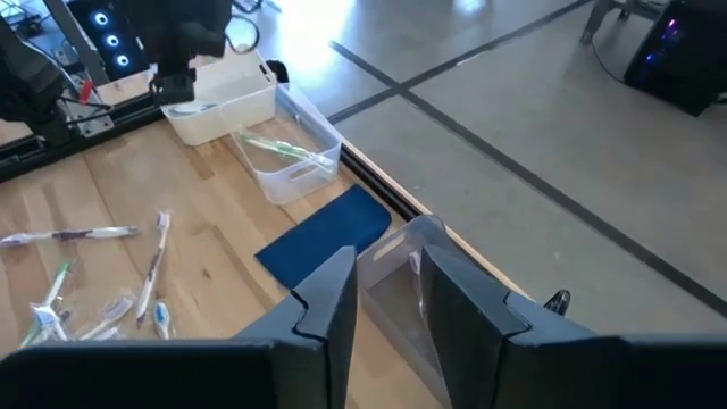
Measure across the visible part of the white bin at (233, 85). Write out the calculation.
Physical span ≈ 19.6 cm
Opposite edges: (167, 117), (274, 78)
Apparent span = √((274 - 167)² + (117 - 78)²) = 114 px
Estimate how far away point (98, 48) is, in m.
2.006
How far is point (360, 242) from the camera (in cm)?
53.8
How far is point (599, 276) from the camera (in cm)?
145.8
